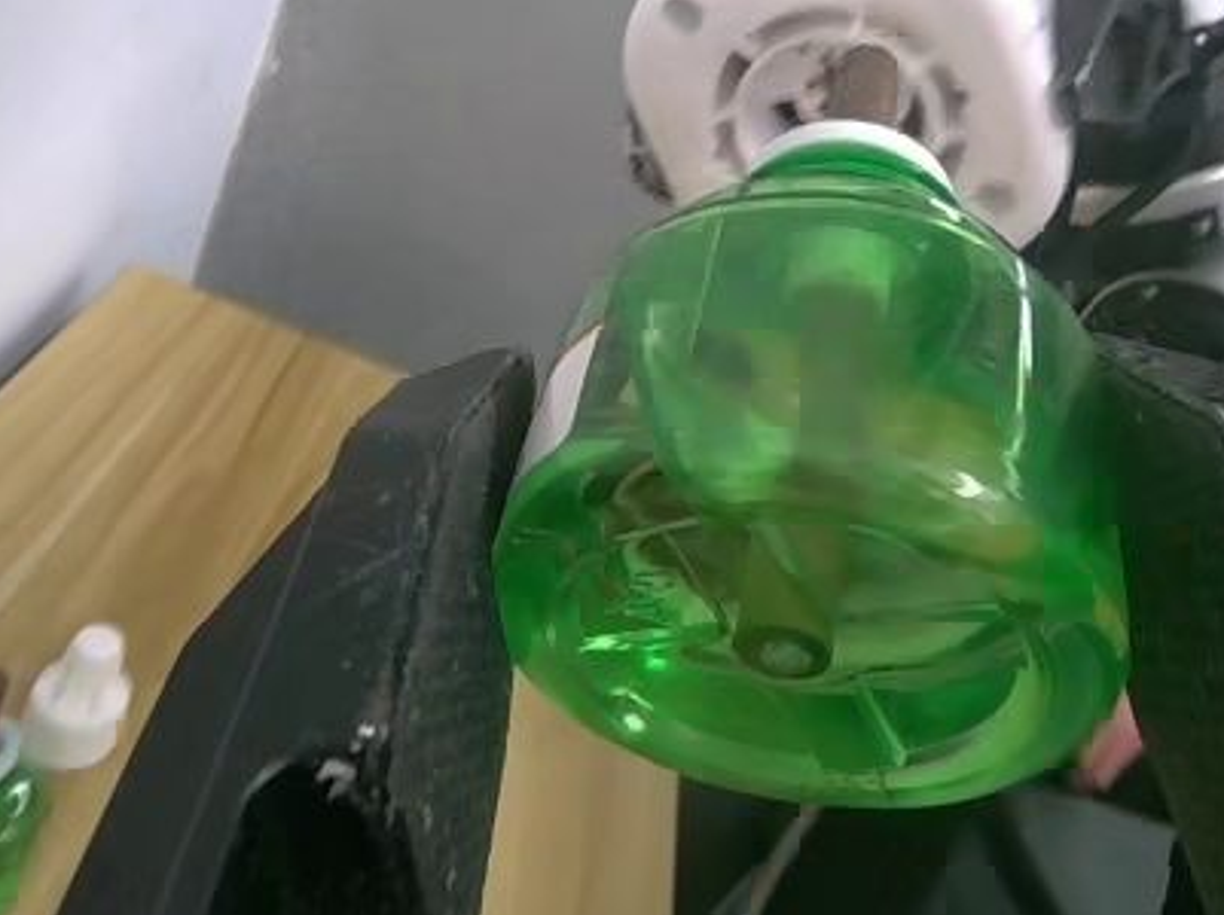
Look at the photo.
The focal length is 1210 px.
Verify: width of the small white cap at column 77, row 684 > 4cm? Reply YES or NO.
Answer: NO
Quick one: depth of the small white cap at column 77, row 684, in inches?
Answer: About 12.9in from the camera.
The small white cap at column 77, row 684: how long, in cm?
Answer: Around 4.4cm long.
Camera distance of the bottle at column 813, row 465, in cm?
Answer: I'd estimate 7.3cm.
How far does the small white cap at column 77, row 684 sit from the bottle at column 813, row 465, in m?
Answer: Around 0.328m.
